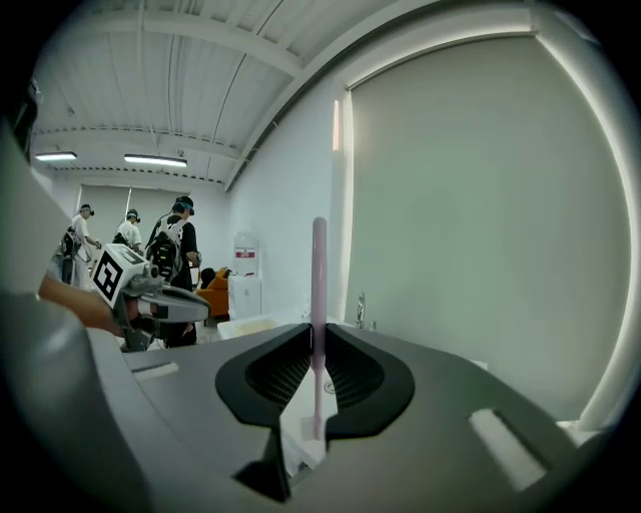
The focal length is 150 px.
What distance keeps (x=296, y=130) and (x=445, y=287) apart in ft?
5.196

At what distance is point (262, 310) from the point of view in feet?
4.951

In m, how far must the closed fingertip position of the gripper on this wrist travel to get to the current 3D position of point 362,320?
0.411

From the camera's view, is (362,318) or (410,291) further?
(410,291)

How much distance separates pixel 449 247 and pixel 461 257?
61 millimetres

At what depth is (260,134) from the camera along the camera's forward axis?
1.667 metres

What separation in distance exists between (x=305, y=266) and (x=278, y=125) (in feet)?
5.745

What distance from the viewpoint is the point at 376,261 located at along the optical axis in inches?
30.06

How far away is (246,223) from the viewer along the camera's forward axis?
2.036m

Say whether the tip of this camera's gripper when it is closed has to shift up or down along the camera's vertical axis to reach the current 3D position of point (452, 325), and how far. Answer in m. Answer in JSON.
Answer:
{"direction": "down", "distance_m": 0.249}

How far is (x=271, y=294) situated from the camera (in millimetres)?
1339

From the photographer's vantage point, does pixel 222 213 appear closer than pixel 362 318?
No

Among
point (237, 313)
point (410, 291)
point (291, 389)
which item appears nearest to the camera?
point (291, 389)

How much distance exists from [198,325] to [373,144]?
279.9 centimetres

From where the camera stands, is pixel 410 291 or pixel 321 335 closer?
pixel 321 335

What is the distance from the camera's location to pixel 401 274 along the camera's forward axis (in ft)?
2.175

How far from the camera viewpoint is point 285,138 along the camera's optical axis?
1296 millimetres

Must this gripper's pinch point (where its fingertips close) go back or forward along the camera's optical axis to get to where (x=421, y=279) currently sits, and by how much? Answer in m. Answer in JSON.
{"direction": "forward", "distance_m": 0.487}

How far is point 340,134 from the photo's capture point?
83.9cm

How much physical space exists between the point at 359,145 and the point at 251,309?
174.0 cm

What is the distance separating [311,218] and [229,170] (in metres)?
3.348

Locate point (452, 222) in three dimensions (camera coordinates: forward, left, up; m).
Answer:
(0.504, -0.533, 0.122)

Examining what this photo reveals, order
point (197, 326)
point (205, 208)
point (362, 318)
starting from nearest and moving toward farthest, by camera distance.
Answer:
point (362, 318), point (197, 326), point (205, 208)

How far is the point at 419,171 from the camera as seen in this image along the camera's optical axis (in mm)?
597

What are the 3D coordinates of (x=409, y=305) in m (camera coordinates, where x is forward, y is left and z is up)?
(0.622, -0.400, -0.243)

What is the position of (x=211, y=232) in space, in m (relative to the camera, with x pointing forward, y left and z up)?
(3.471, 2.920, 0.517)

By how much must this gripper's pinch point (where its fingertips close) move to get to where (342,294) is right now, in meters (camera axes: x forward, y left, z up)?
(0.793, -0.127, -0.201)
